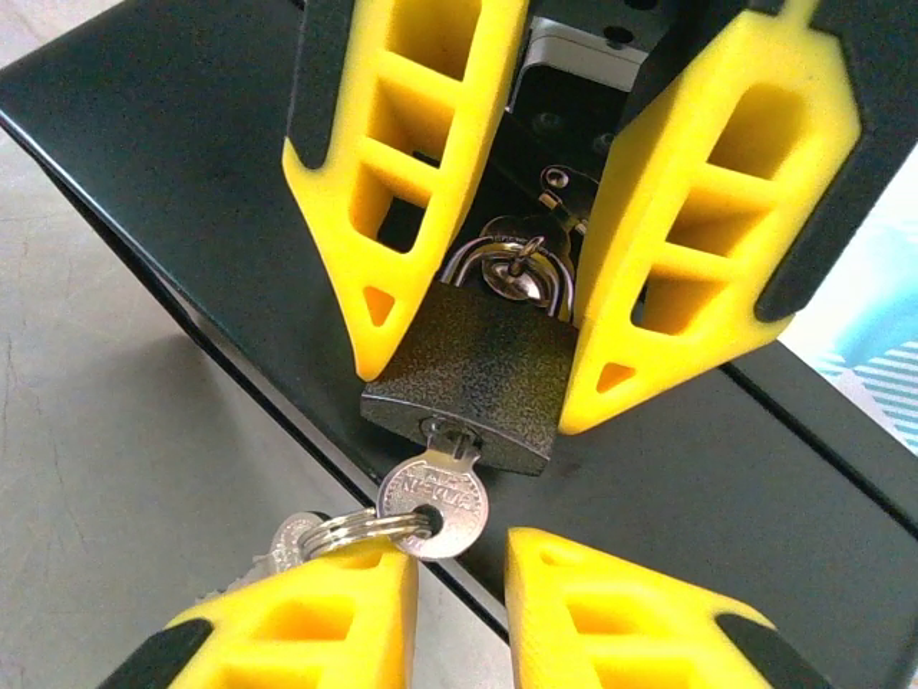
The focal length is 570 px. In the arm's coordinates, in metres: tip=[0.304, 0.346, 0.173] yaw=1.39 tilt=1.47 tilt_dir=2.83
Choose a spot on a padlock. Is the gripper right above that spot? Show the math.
Padlock: at (466, 381)
Spot straight below the gripper: (461, 559)
Offset right in the picture ≈ -0.019 m
Offset up in the picture ≈ 0.015 m
Picture right, in the arm's axes = (cos(yaw), sin(yaw)) = (cos(1.39), sin(1.39)) = (0.180, 0.984)
Picture up, in the arm's axes = (-sin(yaw), cos(yaw)) = (-0.984, 0.180)
Move = offset right · picture right + offset up · picture up = -0.019 · (0.180, 0.984) + 0.015 · (-0.984, 0.180) = (-0.018, -0.016) m
New position = tip + move = (0.304, 0.346) + (-0.018, -0.016) = (0.286, 0.330) m
Distance to move = √((-0.018)² + (-0.016)²) = 0.024 m
Lined up (within 0.02 m)? 0.024 ≥ 0.02, so no
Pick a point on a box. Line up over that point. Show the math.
Box: at (172, 158)
Spot straight below the gripper: (461, 559)
Offset right in the picture ≈ -0.075 m
Offset up in the picture ≈ 0.067 m
Picture right, in the arm's axes = (cos(yaw), sin(yaw)) = (cos(1.39), sin(1.39)) = (0.180, 0.984)
Picture up, in the arm's axes = (-sin(yaw), cos(yaw)) = (-0.984, 0.180)
Move = offset right · picture right + offset up · picture up = -0.075 · (0.180, 0.984) + 0.067 · (-0.984, 0.180) = (-0.079, -0.062) m
New position = tip + move = (0.304, 0.346) + (-0.079, -0.062) = (0.225, 0.284) m
Distance to move = √((-0.079)² + (-0.062)²) = 0.100 m
Lined up before the move (within 0.02 m)? 0.100 ≥ 0.02, so no
